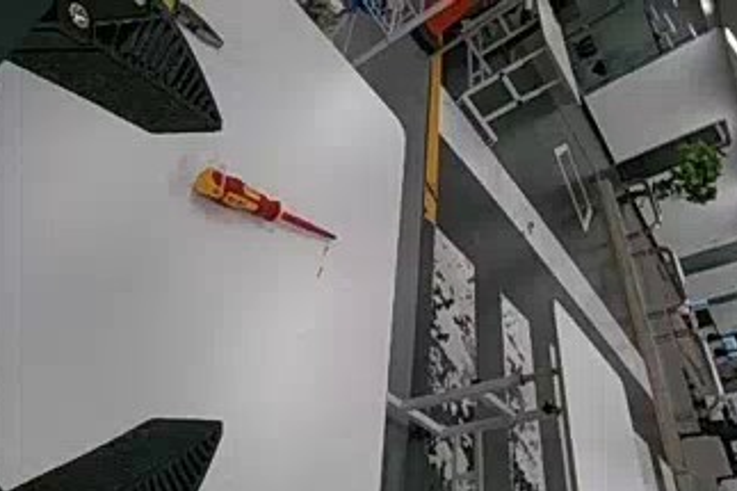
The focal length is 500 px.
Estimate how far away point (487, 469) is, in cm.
220.8
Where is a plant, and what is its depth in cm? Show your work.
Position in the image: (694, 176)
Edges: (683, 198), (696, 142)
Size in pixels = sqrt((696 - 683)**2 + (198 - 142)**2) = 57 px
Real size ~ 82.4 cm
Depth = focal length * real size / size in pixels = 500 * 82.4 / 57 = 722.8 cm
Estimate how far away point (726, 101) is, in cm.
727.3
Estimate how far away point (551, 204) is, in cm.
489.6
